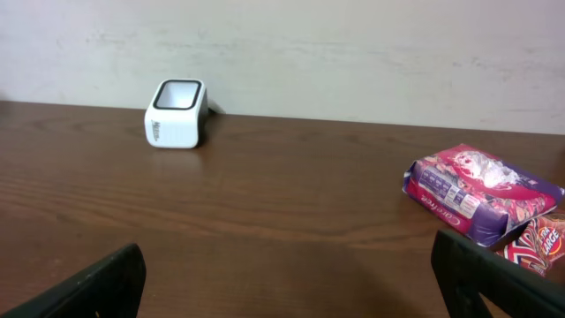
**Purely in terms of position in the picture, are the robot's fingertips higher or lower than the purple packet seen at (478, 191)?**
lower

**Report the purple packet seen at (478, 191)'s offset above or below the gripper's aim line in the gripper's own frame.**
9.2 centimeters down

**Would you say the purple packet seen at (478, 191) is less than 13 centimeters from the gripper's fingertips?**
no

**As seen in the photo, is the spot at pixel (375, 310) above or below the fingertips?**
below

